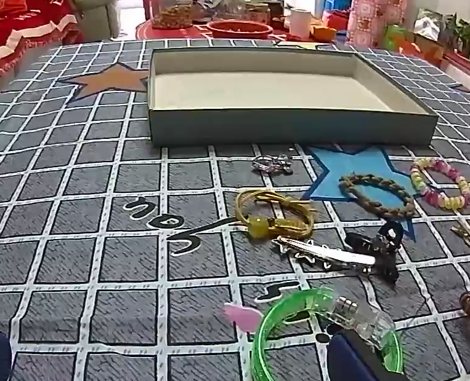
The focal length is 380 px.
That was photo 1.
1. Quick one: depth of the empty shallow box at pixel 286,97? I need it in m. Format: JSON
{"answer_m": 0.427}
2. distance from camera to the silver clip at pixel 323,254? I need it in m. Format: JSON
{"answer_m": 0.222}
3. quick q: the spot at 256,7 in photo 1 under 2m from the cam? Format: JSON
{"answer": true}
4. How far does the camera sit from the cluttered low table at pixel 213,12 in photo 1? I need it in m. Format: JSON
{"answer_m": 1.401}
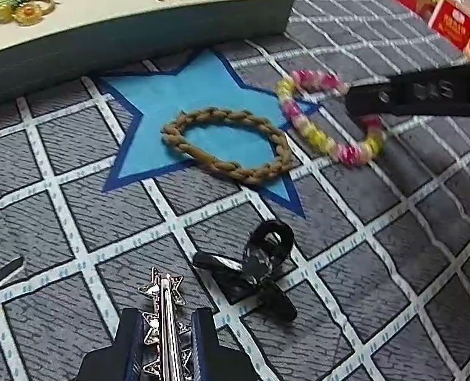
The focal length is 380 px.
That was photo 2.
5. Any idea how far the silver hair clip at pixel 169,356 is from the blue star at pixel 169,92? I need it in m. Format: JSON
{"answer_m": 0.144}
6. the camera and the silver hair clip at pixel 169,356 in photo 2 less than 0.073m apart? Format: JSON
{"answer": false}
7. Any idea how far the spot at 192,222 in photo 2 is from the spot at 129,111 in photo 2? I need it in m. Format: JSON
{"answer_m": 0.074}
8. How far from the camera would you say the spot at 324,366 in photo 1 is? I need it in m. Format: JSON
{"answer_m": 0.166}
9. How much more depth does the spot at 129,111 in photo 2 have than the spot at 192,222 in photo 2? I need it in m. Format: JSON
{"answer_m": 0.034}
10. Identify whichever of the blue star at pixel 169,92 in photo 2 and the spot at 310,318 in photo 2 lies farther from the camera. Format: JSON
{"answer": "blue star at pixel 169,92 in photo 2"}
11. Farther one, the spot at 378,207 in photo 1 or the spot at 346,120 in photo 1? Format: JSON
{"answer": "spot at 346,120 in photo 1"}
